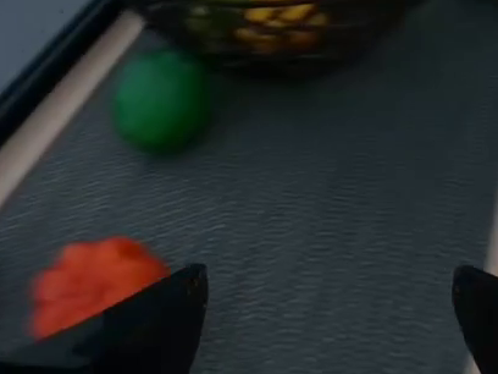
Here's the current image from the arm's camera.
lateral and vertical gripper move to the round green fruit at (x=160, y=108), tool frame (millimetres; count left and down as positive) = [109, -33]
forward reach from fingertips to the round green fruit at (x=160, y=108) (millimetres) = 190
